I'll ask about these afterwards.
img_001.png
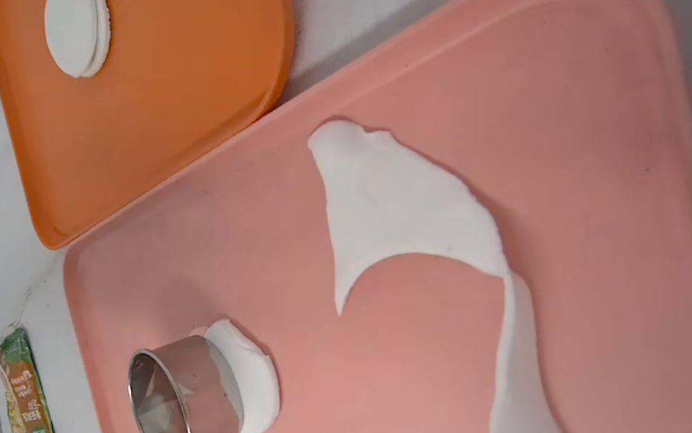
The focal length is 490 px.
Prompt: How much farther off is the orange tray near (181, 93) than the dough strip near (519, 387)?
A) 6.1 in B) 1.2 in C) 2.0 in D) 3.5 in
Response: D

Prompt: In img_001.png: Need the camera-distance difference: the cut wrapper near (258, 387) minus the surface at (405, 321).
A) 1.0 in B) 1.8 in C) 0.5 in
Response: B

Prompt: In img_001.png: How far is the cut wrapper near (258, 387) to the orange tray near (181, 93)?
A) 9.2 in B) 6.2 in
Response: B

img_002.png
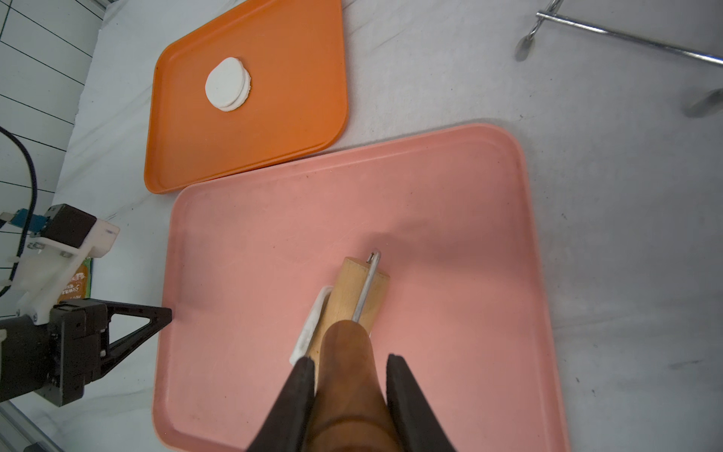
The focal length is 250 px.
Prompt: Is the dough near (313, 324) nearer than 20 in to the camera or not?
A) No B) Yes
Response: B

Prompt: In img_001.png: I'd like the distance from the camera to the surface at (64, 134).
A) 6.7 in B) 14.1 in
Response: B

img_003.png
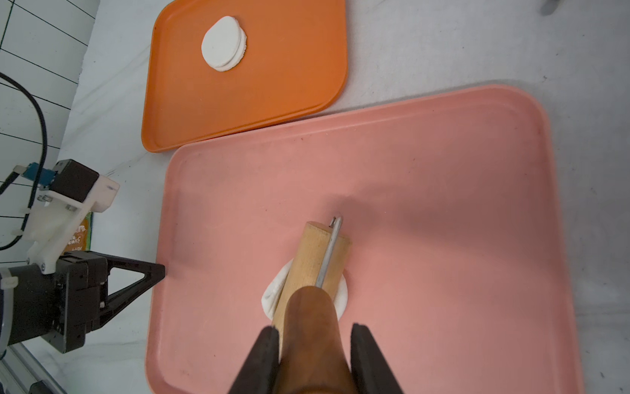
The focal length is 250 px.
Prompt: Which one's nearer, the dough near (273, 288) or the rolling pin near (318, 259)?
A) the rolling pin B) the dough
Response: A

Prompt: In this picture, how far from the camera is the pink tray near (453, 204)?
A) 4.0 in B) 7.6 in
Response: B

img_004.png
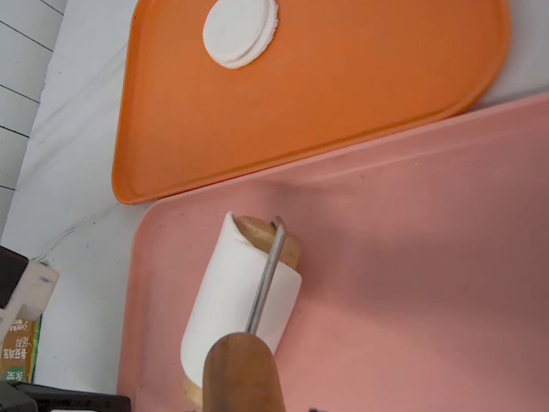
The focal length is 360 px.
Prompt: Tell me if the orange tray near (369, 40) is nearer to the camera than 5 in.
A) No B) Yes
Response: A

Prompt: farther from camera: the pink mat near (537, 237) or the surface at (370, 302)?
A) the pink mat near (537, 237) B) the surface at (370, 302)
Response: B

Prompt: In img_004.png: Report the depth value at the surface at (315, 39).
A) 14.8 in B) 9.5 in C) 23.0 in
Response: B

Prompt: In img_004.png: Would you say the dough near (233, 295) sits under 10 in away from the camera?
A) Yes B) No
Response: A

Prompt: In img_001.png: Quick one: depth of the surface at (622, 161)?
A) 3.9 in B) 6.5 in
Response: B

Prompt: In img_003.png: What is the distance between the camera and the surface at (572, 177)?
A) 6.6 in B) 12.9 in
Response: A

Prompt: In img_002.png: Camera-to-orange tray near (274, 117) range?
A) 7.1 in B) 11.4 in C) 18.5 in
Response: B

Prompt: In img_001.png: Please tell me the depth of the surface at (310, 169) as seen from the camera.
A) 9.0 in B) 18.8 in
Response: A

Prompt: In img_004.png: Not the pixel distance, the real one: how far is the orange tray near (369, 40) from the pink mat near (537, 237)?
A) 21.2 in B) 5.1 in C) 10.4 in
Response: B

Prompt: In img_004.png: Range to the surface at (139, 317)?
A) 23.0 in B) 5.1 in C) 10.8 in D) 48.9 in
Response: C

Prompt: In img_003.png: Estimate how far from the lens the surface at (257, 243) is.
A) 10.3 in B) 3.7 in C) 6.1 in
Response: A

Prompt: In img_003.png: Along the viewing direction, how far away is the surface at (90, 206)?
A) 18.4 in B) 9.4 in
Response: B

